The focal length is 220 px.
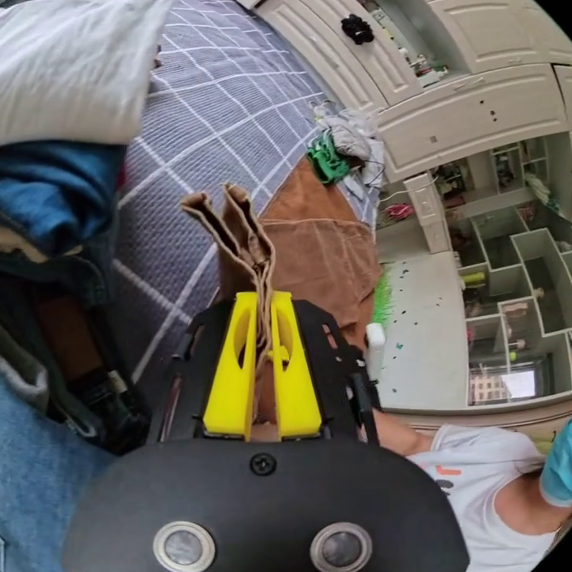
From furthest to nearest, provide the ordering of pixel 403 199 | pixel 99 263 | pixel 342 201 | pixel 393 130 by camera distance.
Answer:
pixel 403 199 > pixel 393 130 > pixel 342 201 > pixel 99 263

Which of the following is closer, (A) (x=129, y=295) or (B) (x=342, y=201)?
(A) (x=129, y=295)

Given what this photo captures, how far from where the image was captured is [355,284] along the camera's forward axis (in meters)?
1.068

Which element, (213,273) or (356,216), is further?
(356,216)

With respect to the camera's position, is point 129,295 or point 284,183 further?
point 284,183

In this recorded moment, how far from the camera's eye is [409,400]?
1798 millimetres

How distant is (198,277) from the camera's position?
48.0 centimetres

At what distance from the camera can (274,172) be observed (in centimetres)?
80.1

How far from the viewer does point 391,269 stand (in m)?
2.899

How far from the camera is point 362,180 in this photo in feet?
5.281

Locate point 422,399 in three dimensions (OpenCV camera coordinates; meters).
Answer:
(1.304, 1.040, 1.714)

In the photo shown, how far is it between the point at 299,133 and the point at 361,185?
0.746 metres

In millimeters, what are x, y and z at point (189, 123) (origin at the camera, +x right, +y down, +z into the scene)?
(-283, -499, 532)

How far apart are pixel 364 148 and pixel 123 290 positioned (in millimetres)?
1726

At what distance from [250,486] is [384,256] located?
3.405 metres

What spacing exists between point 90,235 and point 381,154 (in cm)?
210.4

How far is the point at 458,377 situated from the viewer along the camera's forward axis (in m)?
1.596

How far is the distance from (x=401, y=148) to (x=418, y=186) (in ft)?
1.344

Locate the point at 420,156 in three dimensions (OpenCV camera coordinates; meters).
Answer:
(1.290, -1.221, 1.690)

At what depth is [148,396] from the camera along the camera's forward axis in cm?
33.9

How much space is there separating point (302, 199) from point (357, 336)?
0.665 meters

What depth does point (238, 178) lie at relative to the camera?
2.112 feet

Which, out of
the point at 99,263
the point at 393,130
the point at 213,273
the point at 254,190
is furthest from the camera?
the point at 393,130
